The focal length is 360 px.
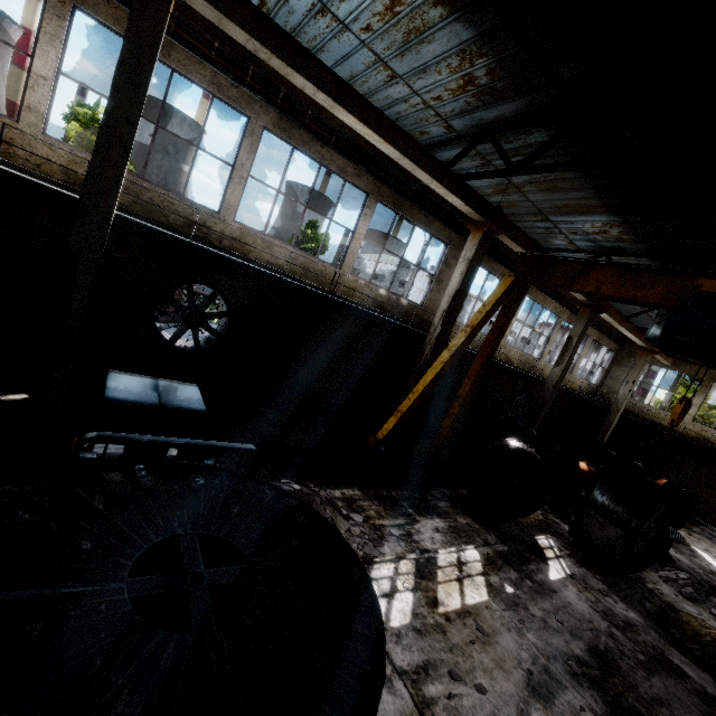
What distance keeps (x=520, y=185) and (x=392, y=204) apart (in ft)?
13.6

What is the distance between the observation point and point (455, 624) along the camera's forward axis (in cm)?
575

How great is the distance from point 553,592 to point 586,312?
39.0 feet

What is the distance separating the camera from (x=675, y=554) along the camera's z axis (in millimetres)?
13086

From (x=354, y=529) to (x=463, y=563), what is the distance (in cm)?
247

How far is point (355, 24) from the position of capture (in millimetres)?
7566

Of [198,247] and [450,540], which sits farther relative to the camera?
[450,540]

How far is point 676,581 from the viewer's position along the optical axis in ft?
34.0

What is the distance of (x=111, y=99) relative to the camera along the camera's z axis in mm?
5781

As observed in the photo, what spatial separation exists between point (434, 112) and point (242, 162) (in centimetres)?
529

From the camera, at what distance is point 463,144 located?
10461 mm

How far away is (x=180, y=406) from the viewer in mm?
4051

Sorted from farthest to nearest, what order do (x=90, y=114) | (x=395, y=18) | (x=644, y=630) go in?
1. (x=90, y=114)
2. (x=644, y=630)
3. (x=395, y=18)

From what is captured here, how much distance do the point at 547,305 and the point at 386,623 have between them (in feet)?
58.7

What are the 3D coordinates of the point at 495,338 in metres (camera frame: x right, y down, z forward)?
(4.02, -0.57, 10.51)

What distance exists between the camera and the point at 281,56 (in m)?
6.66

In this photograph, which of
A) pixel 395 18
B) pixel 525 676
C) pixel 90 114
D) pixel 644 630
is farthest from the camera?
pixel 90 114

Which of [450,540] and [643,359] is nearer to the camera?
[450,540]

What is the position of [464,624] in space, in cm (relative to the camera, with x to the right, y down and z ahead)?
(174, 434, 583)

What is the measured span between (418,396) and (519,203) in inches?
318

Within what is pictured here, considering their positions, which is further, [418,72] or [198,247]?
[418,72]

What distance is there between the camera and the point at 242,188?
9.79 m

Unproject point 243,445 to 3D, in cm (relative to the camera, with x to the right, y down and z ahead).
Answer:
(-96, 73, 300)
